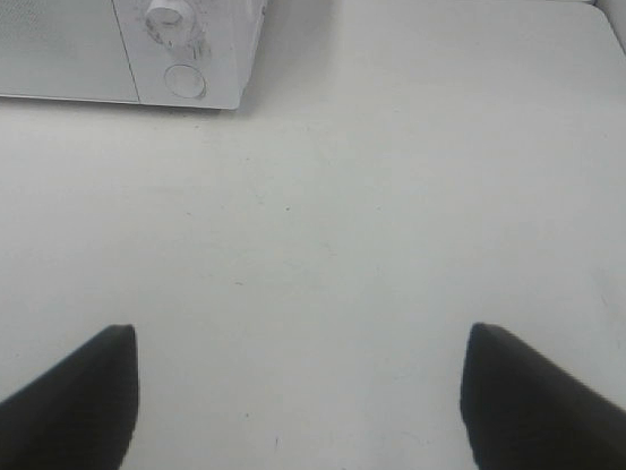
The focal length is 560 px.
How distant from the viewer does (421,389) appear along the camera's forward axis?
37.3cm

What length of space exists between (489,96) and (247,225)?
281 mm

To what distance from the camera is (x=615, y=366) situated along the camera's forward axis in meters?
0.386

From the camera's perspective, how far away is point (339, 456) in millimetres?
346

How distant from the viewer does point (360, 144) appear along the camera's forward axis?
51.4 centimetres

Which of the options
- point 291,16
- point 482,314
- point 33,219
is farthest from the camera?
point 291,16

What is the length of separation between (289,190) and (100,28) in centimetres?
20.4

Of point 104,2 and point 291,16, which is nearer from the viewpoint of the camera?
point 104,2

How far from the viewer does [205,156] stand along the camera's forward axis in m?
0.503

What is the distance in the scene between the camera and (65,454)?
3.40 inches

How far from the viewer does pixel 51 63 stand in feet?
1.613

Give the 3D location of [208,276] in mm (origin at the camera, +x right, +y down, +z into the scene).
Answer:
(-78, 31, 424)

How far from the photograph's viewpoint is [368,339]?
39.4 centimetres

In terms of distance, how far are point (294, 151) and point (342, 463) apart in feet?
0.886

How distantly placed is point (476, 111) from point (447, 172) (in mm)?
92

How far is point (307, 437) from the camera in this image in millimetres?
353

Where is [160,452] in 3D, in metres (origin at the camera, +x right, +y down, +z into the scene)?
(-0.093, 0.131, 0.347)

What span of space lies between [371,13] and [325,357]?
43.4 centimetres

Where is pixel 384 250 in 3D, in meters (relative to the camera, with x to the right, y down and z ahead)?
(0.055, 0.012, 0.441)

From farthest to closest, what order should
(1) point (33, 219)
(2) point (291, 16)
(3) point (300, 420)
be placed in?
(2) point (291, 16) → (1) point (33, 219) → (3) point (300, 420)

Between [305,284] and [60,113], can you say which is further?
[60,113]

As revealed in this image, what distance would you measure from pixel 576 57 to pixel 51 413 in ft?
2.114
